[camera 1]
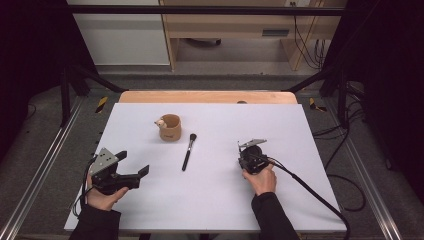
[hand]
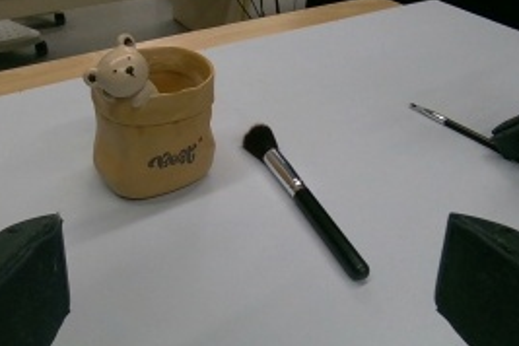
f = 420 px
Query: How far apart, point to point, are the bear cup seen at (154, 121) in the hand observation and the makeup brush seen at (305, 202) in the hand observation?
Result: 112 millimeters
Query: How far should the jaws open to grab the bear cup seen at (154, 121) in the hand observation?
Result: 71 millimeters
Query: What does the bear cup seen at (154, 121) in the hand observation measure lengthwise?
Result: 102 millimeters
